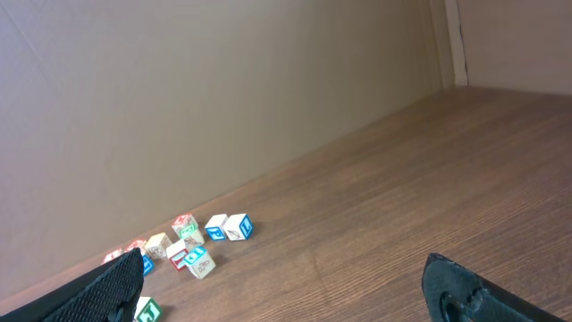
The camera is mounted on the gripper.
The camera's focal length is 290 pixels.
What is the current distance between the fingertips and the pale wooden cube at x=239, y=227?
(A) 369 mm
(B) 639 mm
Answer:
A
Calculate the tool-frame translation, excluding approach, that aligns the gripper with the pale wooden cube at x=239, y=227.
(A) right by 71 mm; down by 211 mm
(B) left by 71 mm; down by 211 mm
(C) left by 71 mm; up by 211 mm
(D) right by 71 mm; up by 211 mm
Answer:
B
